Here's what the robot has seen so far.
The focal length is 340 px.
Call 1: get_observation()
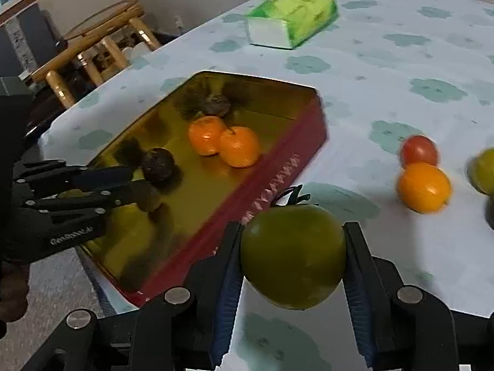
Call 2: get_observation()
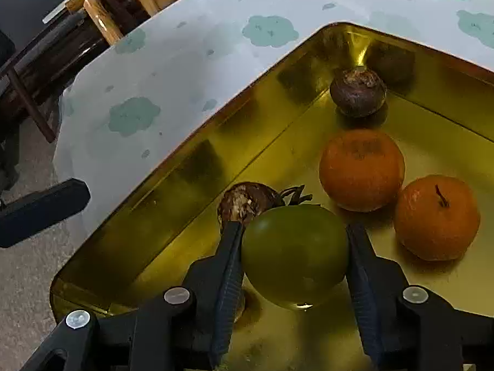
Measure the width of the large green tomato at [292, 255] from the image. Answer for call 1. 4 centimetres.
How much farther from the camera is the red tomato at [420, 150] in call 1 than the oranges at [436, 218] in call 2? 13 centimetres.
